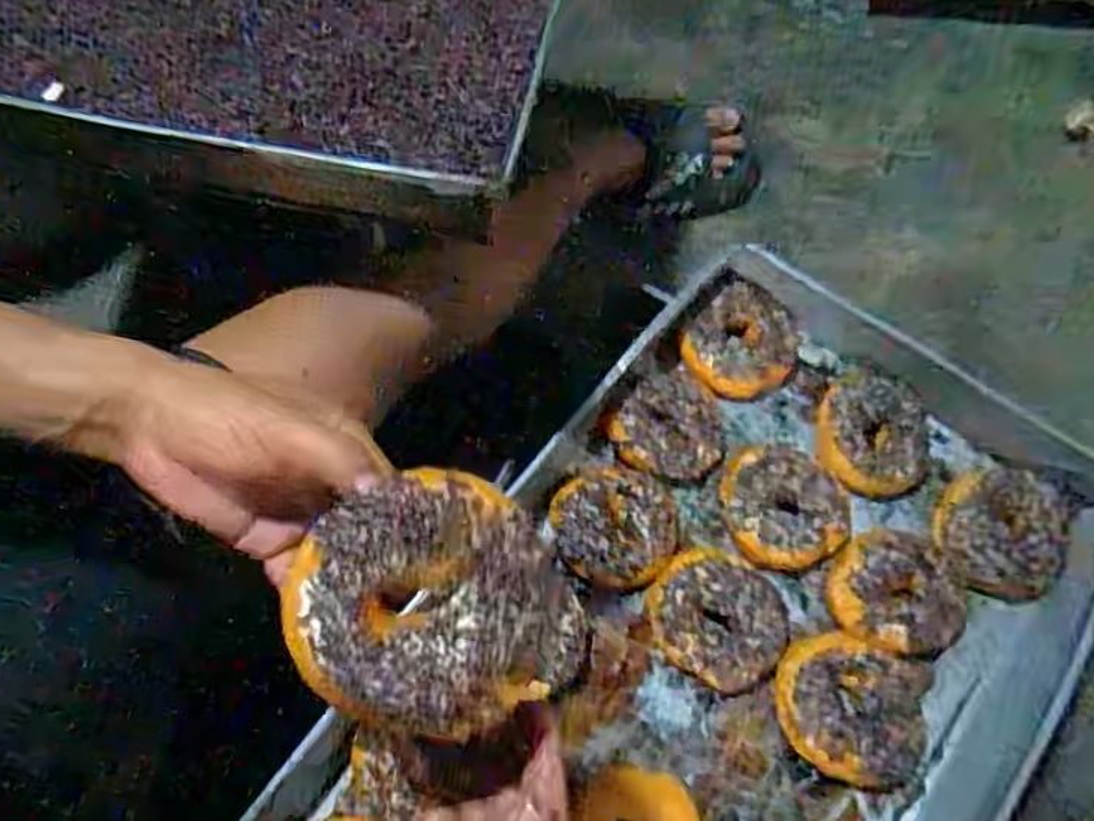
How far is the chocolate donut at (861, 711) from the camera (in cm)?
62.6
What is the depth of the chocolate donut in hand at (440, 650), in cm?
33.6
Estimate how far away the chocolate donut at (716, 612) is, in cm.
65.2
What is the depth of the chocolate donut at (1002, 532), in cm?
66.2
